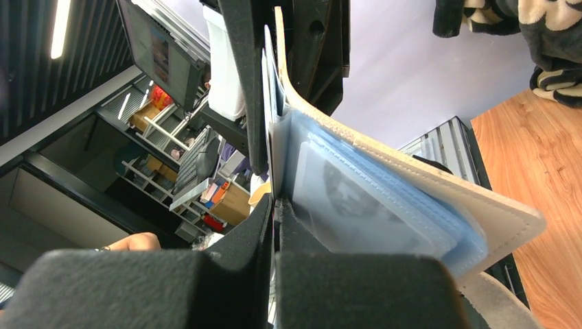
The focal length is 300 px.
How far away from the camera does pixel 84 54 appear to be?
349.0cm

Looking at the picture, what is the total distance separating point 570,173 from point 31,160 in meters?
4.476

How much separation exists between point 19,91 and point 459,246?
13.236 ft

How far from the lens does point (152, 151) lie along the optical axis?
14.106 ft

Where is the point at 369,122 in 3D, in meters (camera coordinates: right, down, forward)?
(0.201, -0.100, 0.728)

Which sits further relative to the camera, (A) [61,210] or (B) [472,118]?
(A) [61,210]

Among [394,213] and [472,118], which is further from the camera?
[472,118]

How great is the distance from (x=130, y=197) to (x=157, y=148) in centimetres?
80.2

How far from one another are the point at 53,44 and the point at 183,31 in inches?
122.31

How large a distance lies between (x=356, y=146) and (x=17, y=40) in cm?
359.4

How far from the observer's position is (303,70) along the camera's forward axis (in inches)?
6.25

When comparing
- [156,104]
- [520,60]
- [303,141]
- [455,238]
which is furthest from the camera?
[156,104]

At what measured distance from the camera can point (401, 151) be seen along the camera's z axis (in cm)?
74.6

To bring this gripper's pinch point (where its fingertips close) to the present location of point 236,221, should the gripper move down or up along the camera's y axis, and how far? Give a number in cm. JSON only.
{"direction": "down", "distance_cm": 85.0}

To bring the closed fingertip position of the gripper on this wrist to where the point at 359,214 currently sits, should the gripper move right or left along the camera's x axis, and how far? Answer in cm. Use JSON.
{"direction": "right", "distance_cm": 3.1}

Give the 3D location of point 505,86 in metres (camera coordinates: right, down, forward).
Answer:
(0.430, -0.151, 0.579)

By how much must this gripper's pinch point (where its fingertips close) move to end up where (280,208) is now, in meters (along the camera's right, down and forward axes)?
(0.003, -0.001, -0.027)

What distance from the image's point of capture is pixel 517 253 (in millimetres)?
378

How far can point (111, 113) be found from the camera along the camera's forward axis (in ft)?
13.774

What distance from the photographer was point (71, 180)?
139.65 inches

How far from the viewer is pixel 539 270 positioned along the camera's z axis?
34.8cm

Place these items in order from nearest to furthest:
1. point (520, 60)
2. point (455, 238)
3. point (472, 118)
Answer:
1. point (455, 238)
2. point (520, 60)
3. point (472, 118)

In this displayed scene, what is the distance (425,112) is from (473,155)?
0.154m

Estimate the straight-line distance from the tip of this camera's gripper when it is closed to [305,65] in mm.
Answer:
74

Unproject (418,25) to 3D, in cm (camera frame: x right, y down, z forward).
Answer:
(24.9, -26.3, 55.8)

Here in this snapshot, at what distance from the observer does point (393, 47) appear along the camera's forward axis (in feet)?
1.964

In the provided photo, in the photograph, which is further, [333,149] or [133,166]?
[133,166]
